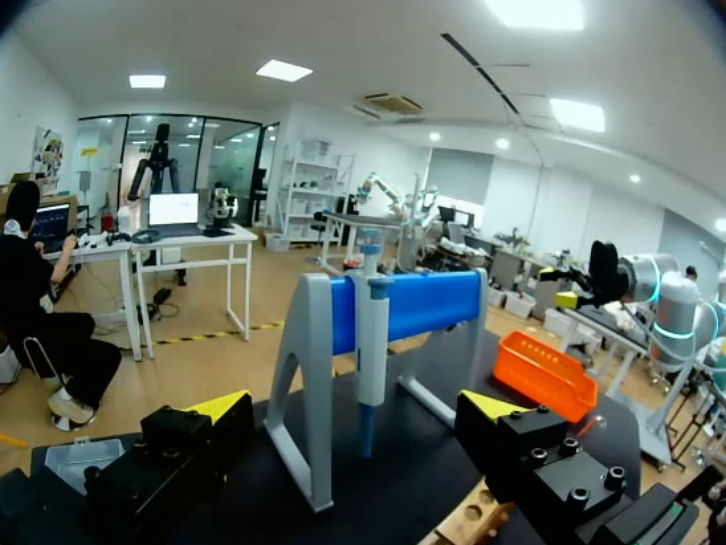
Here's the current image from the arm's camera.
Which one's further back, point x=290, y=125 or point x=264, y=149?
(a) point x=290, y=125 (b) point x=264, y=149
b
What depth does the camera see point x=412, y=147 at?
(a) 3.9 meters (b) 8.9 meters (c) 5.9 meters
c
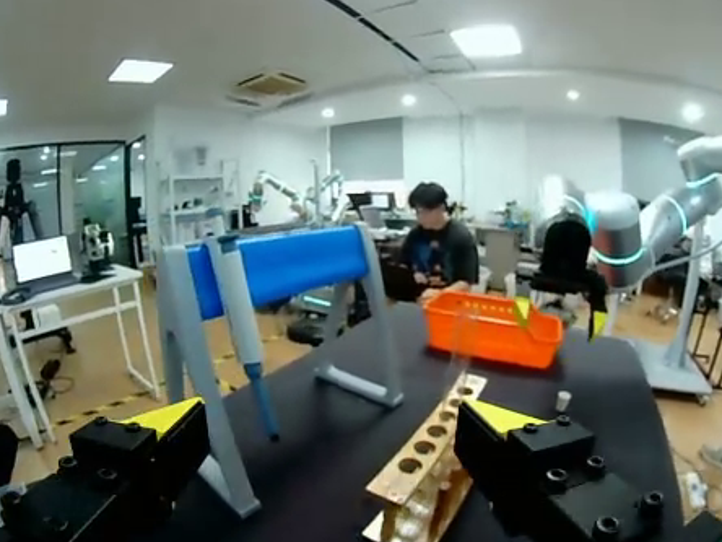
Which one's further back, point x=391, y=17 or point x=469, y=181?
(a) point x=469, y=181 (b) point x=391, y=17
a
What depth does the camera see point x=288, y=15 at?
(a) 1.0 meters (b) 4.8 meters (c) 10.6 meters (d) 2.2 meters
d
